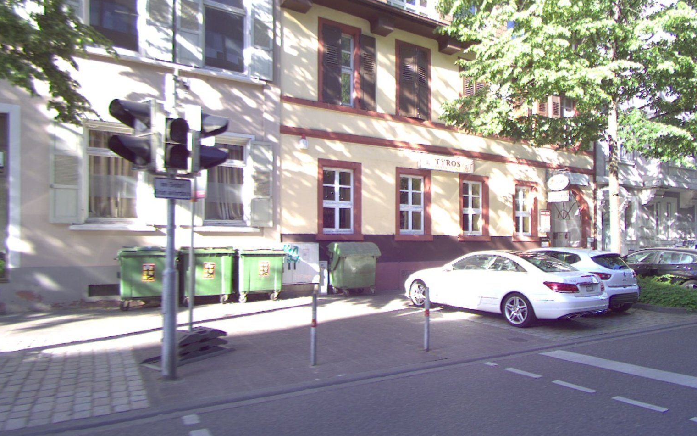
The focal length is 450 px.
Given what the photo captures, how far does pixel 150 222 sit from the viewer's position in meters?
11.0

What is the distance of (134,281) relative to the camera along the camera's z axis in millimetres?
9991

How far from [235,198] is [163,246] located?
2278 mm

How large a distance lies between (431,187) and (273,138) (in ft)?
18.7

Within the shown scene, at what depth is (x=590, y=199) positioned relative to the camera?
777 inches

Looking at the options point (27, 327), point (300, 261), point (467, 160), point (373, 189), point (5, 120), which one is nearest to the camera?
point (27, 327)

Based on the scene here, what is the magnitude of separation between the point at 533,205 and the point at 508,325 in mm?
10719

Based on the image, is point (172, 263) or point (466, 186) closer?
point (172, 263)

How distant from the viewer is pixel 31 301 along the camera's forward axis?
9743 mm

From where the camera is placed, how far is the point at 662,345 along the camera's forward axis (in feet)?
22.0

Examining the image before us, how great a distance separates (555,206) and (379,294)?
1246 cm

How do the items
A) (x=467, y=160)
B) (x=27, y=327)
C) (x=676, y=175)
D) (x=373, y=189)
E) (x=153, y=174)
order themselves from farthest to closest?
1. (x=676, y=175)
2. (x=467, y=160)
3. (x=373, y=189)
4. (x=27, y=327)
5. (x=153, y=174)

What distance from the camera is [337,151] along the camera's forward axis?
13.6m

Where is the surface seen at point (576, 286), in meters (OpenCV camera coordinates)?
(4.11, 1.18, 7.97)

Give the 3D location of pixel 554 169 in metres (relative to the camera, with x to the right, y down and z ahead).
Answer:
(8.44, -1.90, 18.31)

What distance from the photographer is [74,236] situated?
10.2 m

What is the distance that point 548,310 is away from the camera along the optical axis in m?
7.95

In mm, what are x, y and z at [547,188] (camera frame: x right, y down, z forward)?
(8151, -1163, 18299)

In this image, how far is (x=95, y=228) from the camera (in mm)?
10346

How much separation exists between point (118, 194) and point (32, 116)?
2.23 metres

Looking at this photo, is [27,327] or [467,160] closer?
[27,327]

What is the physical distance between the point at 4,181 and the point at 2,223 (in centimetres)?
85

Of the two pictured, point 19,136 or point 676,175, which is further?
point 676,175
